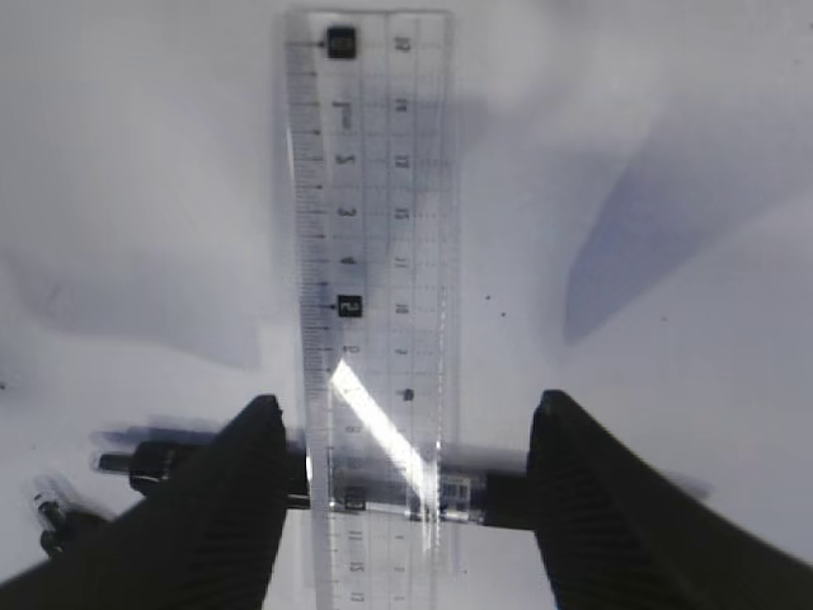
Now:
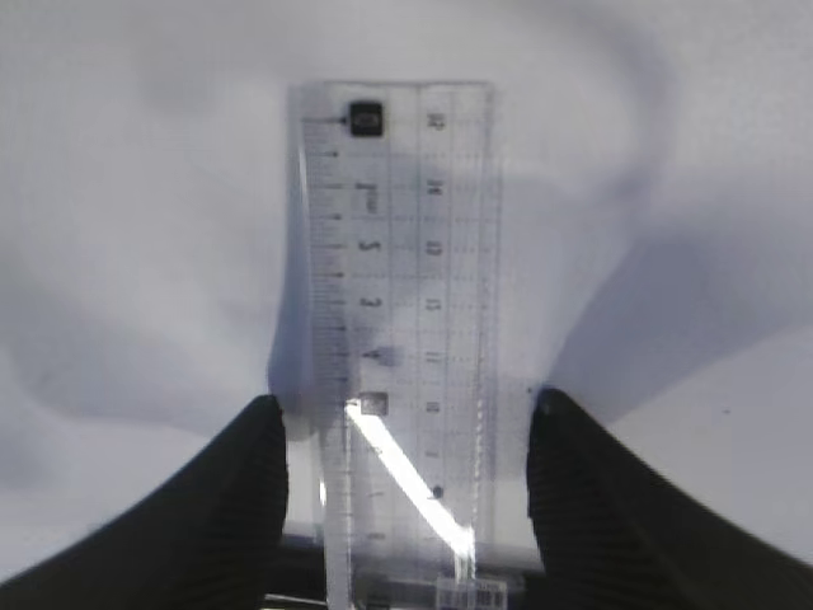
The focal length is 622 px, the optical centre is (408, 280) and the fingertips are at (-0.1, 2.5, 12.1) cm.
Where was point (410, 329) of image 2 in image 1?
[382, 237]
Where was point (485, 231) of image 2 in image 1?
[446, 147]
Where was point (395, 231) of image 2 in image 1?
[368, 146]
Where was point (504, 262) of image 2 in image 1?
[463, 176]
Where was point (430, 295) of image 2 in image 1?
[398, 205]
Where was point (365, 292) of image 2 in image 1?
[341, 204]
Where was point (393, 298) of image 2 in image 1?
[366, 208]
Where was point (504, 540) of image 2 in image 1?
[469, 440]
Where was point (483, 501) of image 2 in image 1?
[448, 400]
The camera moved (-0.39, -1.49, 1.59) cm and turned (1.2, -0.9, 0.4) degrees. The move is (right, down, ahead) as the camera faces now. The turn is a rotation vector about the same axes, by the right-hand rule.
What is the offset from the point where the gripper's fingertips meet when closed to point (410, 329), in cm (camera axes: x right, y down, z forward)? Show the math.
Match in image 1: (382, 237)
Lens distortion: small
Without the rotation = (382, 237) rotated by (-1.2, 0.9, -0.4) degrees = (392, 250)
Shift in y = 250 - 329 = -79 px
Pixels from centre = 250 - 280 = -30 px
Depth = (focal length * move down - pixels from centre * move ahead) / shift = (622 * (-1.49) - (-30) * 1.59) / (-79) = (-926.78 - (-47.7)) / (-79) = -879.08 / (-79) = 11.1 cm
Right of the camera = (x - centre x) * depth / focal length = (410 - 408) * 11.1 / 622 = 0.0 cm
Down from the camera = (y - centre y) * depth / focal length = (329 - 280) * 11.1 / 622 = 0.9 cm
Offset = (right, down, depth) - fingertips = (0.0, 0.9, 11.1) - (-0.1, 2.5, 12.1) = (0.1, -1.6, -1.0) cm
Between the fingers? no
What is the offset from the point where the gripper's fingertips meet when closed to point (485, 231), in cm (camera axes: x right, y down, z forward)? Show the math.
Match in image 1: (446, 147)
Lens distortion: small
Without the rotation = (446, 147) rotated by (-1.2, 0.9, -0.4) degrees = (455, 160)
Shift in y = 160 - 231 = -71 px
Pixels from centre = 160 - 280 = -120 px
Depth = (focal length * move down - pixels from centre * move ahead) / shift = (622 * (-1.49) - (-120) * 1.59) / (-71) = (-926.78 - (-190.8)) / (-71) = -735.98 / (-71) = 10.4 cm
Right of the camera = (x - centre x) * depth / focal length = (485 - 408) * 10.4 / 622 = 1.3 cm
Down from the camera = (y - centre y) * depth / focal length = (231 - 280) * 10.4 / 622 = -0.8 cm
Offset = (right, down, depth) - fingertips = (1.3, -0.8, 10.4) - (-0.1, 2.5, 12.1) = (1.4, -3.3, -1.7) cm
Between the fingers? no
